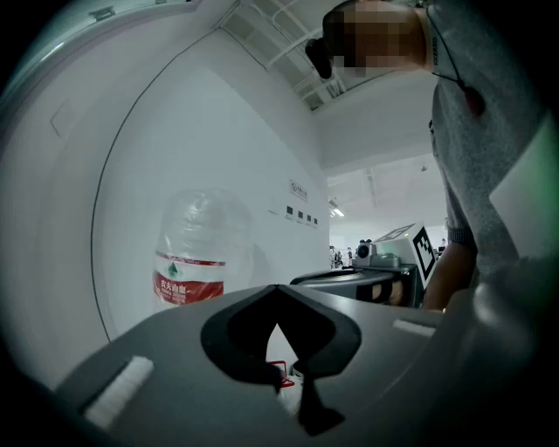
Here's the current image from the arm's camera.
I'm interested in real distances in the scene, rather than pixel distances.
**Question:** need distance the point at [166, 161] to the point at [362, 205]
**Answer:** 6.055 m.

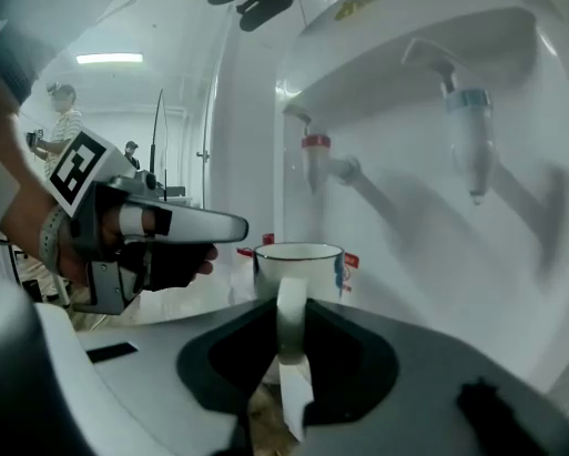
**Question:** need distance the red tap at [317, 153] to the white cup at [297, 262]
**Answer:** 0.084 m.

